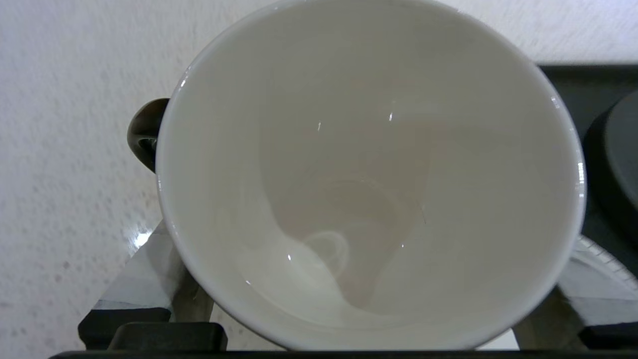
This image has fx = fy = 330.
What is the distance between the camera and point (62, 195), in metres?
Looks like 0.219 metres.
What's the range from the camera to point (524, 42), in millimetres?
The depth is 297 millimetres.
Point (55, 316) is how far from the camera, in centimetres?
Somewhere near 17.9 centimetres.
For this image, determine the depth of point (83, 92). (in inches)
Roughly 10.6 inches from the viewpoint.
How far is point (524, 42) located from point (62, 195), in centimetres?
It comes to 39.3 centimetres.
